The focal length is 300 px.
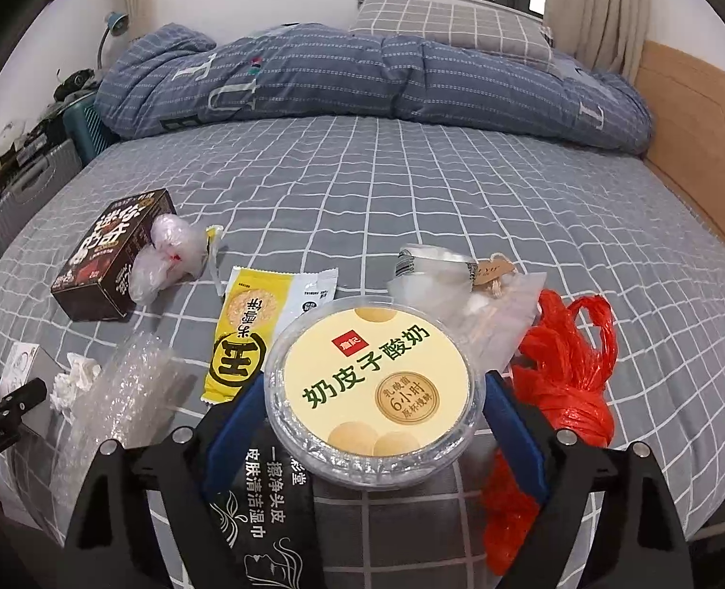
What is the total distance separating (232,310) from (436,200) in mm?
250

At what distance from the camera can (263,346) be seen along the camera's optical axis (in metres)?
0.181

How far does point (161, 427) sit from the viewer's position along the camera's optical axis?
0.450 feet

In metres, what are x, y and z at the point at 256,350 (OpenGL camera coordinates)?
(-0.069, -0.036, -0.180)

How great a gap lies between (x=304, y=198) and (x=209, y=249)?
0.436 feet

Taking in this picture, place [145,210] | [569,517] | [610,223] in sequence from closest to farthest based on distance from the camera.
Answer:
1. [569,517]
2. [145,210]
3. [610,223]

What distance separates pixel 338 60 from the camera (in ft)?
1.634

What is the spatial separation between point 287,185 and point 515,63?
68.4cm

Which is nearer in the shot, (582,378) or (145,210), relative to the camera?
(582,378)

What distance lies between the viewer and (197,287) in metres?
0.224

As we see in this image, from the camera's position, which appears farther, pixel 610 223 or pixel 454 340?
pixel 610 223

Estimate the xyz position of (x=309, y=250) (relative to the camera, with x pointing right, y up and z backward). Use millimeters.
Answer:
(-46, 38, -250)

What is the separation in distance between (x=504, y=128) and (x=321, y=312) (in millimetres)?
730

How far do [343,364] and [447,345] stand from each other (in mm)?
43

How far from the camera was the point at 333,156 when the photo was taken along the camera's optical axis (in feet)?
1.390

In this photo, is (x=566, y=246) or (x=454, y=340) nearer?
(x=454, y=340)

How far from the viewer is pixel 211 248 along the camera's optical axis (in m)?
0.230

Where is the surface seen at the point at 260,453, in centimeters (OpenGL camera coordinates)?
(-5.4, -8.3, -13.3)

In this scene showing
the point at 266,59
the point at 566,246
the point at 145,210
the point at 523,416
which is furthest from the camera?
the point at 266,59

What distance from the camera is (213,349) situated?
0.180m

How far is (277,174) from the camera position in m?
0.381

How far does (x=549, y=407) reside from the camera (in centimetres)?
10.8

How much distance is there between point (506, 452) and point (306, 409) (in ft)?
0.229
